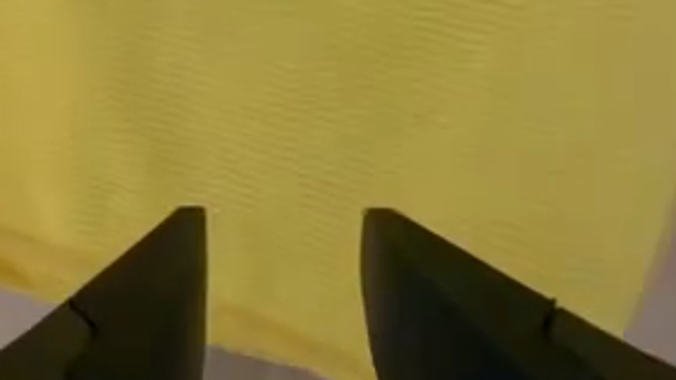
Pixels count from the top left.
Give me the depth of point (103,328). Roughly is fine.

7 centimetres

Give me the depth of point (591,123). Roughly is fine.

15 centimetres

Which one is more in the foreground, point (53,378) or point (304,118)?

point (53,378)

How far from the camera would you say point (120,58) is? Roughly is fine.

16 centimetres

